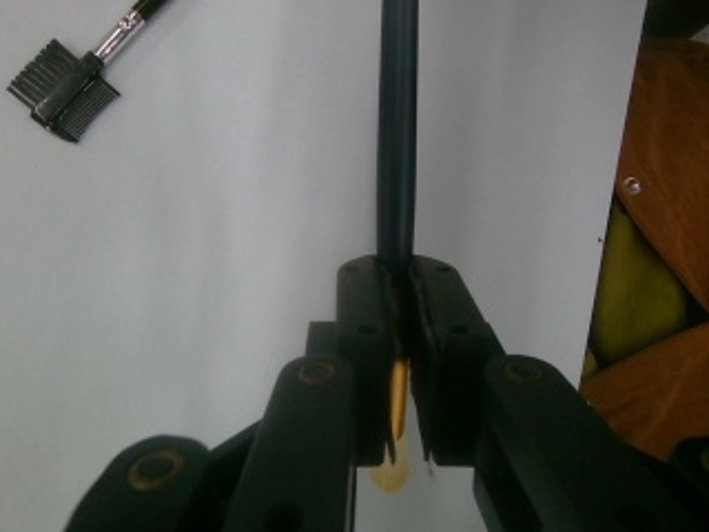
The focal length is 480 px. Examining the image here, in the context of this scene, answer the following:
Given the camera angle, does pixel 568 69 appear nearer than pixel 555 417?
No

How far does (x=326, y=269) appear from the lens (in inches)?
7.12

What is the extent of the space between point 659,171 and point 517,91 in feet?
0.445

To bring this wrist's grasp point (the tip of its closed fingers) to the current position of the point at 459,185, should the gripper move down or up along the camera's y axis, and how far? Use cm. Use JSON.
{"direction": "up", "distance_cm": 4.0}

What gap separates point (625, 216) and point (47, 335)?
0.287 m

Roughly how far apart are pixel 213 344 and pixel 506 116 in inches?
5.76

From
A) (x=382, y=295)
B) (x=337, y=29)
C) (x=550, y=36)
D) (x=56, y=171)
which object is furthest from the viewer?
(x=550, y=36)

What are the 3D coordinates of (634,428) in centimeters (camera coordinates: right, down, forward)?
(15.9, 9.2, 27.2)

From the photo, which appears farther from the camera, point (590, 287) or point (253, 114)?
point (590, 287)

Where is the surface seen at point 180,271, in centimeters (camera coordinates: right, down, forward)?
(-6.1, 0.2, 16.9)

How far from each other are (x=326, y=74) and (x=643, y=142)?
20.8 cm

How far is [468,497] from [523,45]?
0.187m

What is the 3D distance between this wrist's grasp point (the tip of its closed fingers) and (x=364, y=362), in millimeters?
36

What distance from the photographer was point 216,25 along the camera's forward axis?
0.172 metres

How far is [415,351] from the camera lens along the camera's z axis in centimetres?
9.2

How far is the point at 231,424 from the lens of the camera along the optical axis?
17.2 centimetres

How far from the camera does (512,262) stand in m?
0.198

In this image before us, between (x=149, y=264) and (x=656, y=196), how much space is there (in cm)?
26.9

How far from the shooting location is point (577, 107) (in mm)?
206

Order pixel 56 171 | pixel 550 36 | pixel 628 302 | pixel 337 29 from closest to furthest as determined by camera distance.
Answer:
pixel 56 171
pixel 337 29
pixel 550 36
pixel 628 302

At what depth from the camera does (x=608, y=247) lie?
0.917 ft

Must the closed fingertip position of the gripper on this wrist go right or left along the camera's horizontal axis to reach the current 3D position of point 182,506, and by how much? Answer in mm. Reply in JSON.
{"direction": "left", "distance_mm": 26}

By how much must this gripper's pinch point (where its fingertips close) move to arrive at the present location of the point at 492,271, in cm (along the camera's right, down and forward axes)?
(4.8, -0.5, 8.2)

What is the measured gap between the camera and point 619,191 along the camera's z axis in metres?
0.273

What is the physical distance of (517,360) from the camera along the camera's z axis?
0.243 ft

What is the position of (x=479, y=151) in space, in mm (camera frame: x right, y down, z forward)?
(51, -46, 195)
